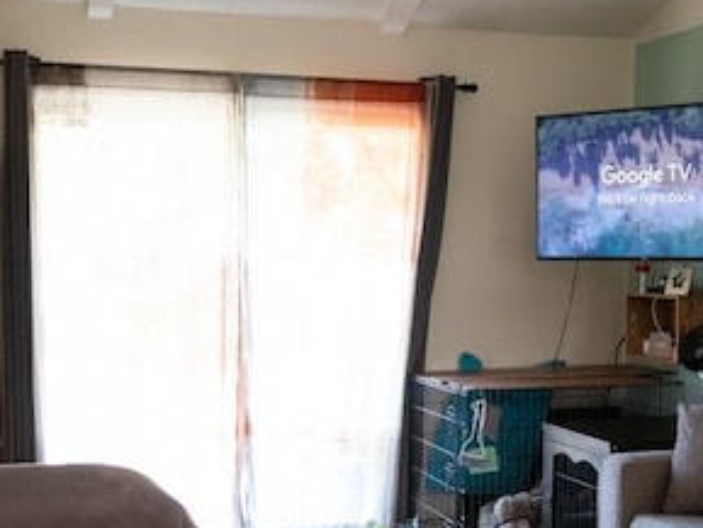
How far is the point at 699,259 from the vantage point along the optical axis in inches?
195

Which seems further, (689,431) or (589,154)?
(589,154)

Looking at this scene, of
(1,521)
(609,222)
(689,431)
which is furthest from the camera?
(609,222)

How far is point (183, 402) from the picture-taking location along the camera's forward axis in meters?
5.61

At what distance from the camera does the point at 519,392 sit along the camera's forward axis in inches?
215

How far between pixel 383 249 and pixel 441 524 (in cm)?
132

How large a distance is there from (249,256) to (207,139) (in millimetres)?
536

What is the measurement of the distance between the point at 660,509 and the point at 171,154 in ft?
8.58

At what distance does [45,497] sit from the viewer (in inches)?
81.6

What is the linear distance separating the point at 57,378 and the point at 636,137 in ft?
8.70

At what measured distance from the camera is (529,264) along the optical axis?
6.10m

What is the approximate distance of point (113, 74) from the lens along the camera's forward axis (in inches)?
218

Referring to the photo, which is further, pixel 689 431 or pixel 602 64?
pixel 602 64

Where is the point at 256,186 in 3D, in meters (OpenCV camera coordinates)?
(-0.41, -0.34, 5.69)

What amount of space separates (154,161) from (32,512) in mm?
3640

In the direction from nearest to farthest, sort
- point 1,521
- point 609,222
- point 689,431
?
point 1,521 < point 689,431 < point 609,222

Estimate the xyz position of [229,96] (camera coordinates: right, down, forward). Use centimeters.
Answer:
(-52, -73, 566)

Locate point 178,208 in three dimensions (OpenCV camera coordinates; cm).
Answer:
(-74, -24, 561)

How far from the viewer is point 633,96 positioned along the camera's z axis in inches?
244

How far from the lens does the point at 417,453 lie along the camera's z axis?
585 centimetres

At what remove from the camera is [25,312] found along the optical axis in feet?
17.6

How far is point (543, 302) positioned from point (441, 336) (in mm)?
554

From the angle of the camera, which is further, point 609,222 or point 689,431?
point 609,222
